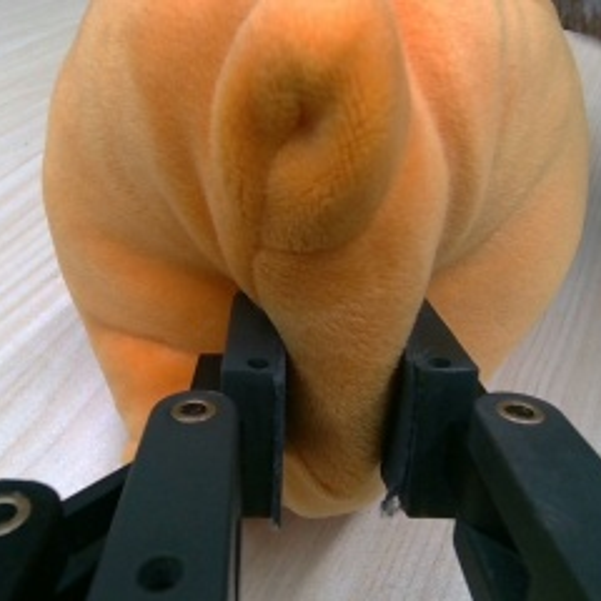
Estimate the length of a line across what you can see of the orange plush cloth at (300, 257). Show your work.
True size ≈ 9.7 cm
Edge pixels: (58, 257), (572, 257)
Size in pixels = 572 - 58 = 514 px
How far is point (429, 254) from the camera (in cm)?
7.5
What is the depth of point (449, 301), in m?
0.098
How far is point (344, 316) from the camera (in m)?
0.075
